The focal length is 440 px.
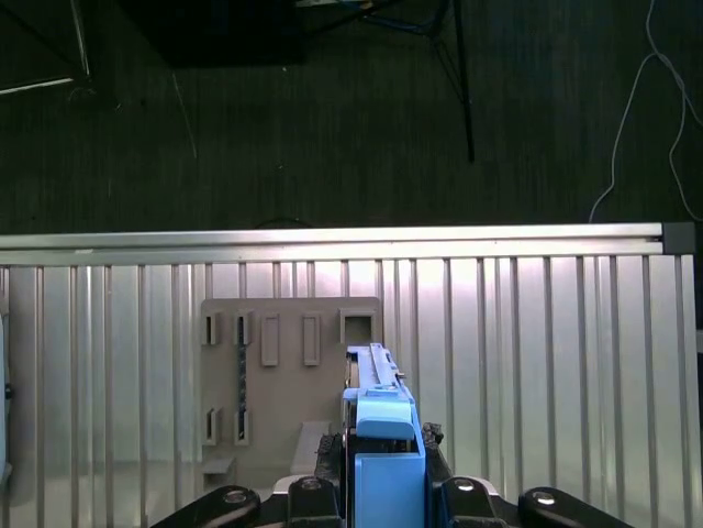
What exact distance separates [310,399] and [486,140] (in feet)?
3.469

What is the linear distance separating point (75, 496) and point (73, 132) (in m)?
1.166

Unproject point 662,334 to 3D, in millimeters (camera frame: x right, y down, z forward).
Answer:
(367, 78, 506)

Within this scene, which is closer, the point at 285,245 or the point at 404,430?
the point at 404,430

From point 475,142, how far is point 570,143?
288mm

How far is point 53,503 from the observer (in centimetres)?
49.2

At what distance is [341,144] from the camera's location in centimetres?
128.8

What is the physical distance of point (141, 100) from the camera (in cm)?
129.7

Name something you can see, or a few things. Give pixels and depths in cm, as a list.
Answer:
- grey holder plate (288,375): 48.7 cm

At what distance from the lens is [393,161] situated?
1286 mm

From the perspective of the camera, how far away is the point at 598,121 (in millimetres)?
1293

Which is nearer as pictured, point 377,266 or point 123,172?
point 377,266

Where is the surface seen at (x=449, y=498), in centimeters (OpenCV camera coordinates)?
(2.4, 5.5, 10.4)

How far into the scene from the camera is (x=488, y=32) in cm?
129.7

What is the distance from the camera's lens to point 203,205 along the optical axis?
4.238ft

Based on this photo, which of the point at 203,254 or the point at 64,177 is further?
the point at 64,177

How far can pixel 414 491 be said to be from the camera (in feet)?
0.416

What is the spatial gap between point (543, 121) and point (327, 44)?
68.4 centimetres
